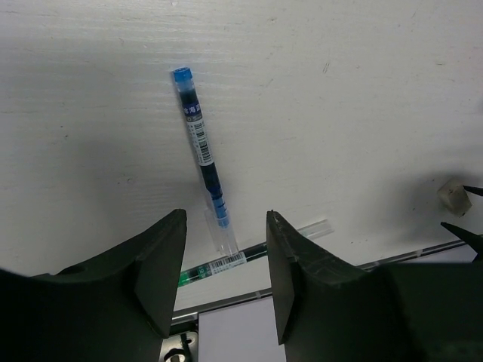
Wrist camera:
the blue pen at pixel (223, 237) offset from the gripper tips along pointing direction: 3.1 centimetres
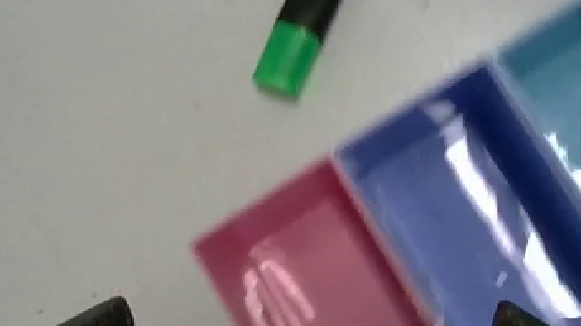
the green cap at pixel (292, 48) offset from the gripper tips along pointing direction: 20.6 centimetres
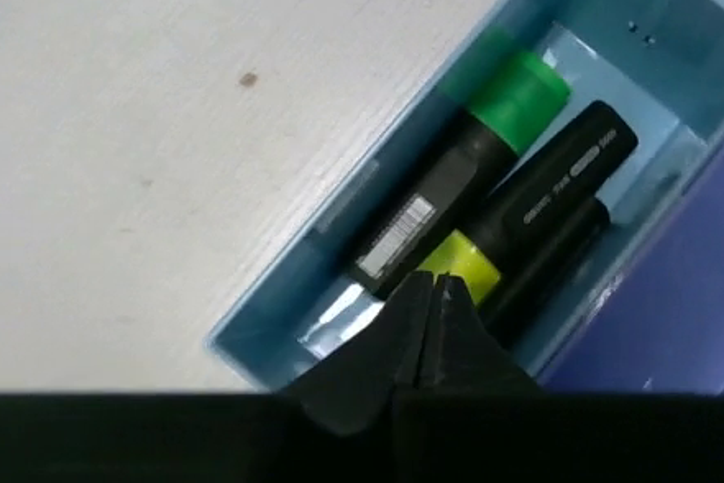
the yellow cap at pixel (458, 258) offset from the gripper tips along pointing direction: 4.9 centimetres
